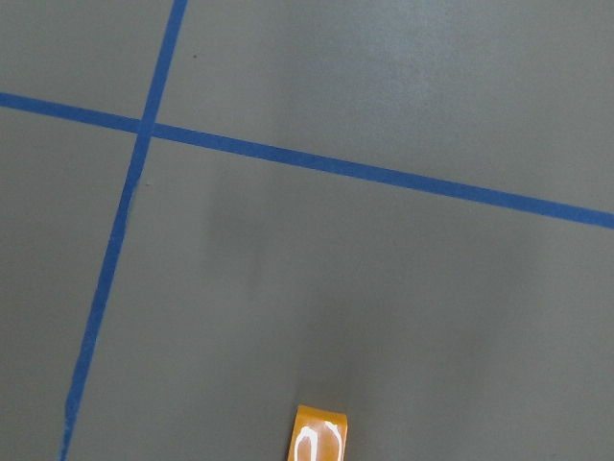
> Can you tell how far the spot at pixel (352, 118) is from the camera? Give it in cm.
30.2 centimeters
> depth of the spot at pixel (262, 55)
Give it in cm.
30.9 centimeters
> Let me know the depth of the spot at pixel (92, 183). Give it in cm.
30.5 centimeters
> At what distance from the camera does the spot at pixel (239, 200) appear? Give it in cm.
30.0 centimeters
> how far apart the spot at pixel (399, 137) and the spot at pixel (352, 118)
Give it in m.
0.034 meters
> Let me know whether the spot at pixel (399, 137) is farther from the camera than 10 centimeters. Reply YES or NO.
YES
